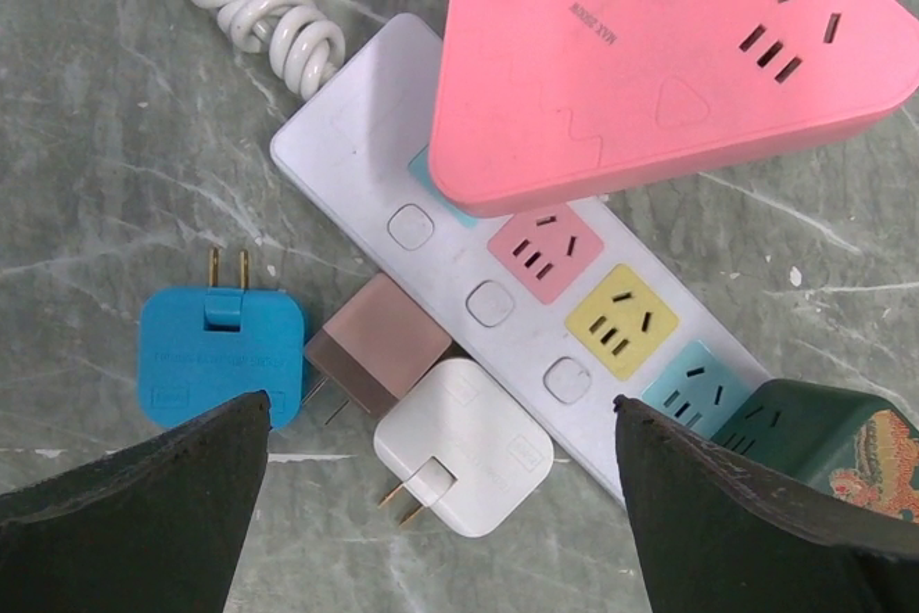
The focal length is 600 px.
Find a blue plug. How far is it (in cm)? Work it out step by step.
Location: (222, 333)
Edges: (139, 337), (304, 339)
Size in the image = sqrt((304 - 139)^2 + (339 - 337)^2) = 165 px
True size: about 6.5 cm
Depth = focal length * true size / size in the image = 600 * 6.5 / 165 = 23.6 cm
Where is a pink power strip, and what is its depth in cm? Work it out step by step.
Location: (606, 96)
Edges: (435, 108), (896, 108)
Size in the image = 896 - 435 = 461 px
True size: about 12.3 cm
Depth = focal length * true size / size in the image = 600 * 12.3 / 461 = 16.0 cm
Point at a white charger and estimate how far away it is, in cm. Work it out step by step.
Location: (467, 451)
Edges: (398, 403), (508, 514)
Size in the image = sqrt((508 - 398)^2 + (514 - 403)^2) = 156 px
True size: about 6.4 cm
Depth = focal length * true size / size in the image = 600 * 6.4 / 156 = 24.6 cm
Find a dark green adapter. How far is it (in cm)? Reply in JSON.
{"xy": [826, 436], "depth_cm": 18.1}
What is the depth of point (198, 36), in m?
0.25
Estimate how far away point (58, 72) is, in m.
0.25
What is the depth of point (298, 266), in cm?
25.4
